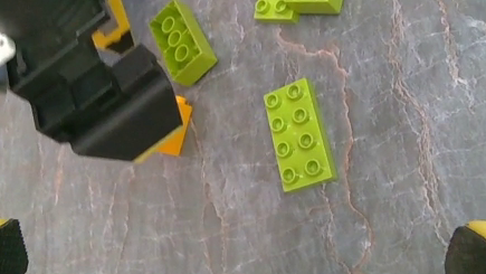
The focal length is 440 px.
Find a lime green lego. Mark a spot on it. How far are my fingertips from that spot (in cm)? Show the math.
Where the fingertips would meet: at (237, 239), depth ~ 9.4 cm
Lime green lego: at (302, 149), depth ~ 25.9 cm
Ahead = object depth - fingertip depth = 25.9 - 9.4 = 16.5 cm
Right of the fingertips ~ 4.0 cm
Down from the fingertips ~ 0.8 cm
Straight-line distance = sqrt(ahead**2 + right**2 + down**2) = sqrt(16.5**2 + 4.0**2 + 0.8**2) = 17.0 cm
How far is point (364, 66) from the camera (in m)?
0.261
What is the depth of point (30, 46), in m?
0.214
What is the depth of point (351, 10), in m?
0.277
